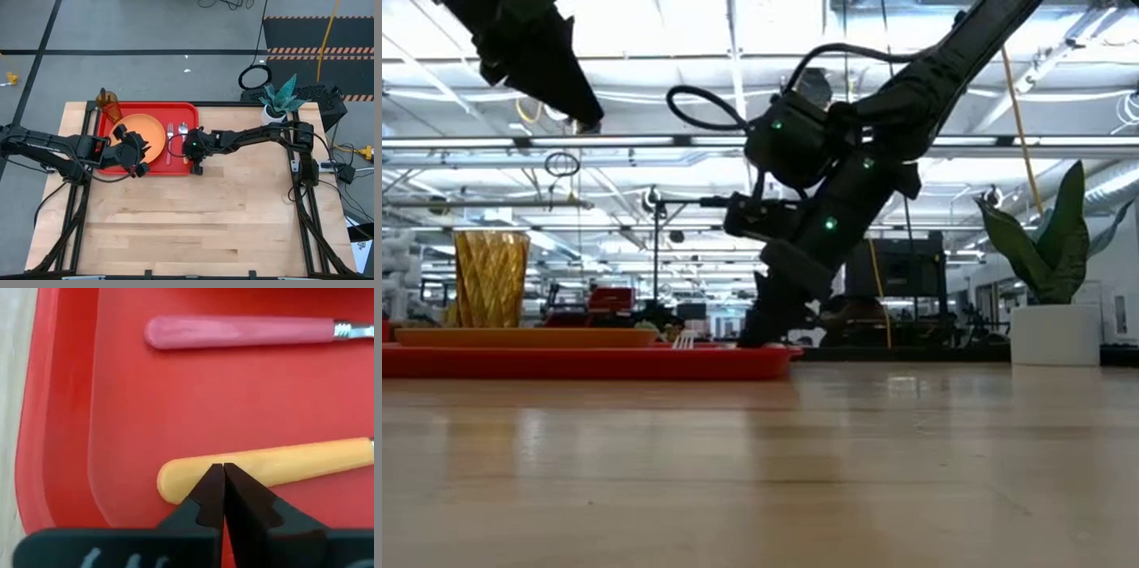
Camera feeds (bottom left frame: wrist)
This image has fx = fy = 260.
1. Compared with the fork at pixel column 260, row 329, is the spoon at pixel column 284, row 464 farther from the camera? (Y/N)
N
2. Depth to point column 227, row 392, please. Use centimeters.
12.3 cm
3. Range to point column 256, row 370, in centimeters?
12.6 cm
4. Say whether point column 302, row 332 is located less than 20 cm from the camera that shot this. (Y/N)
Y
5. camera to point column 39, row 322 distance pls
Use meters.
0.113 m
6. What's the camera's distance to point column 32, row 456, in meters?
0.096 m
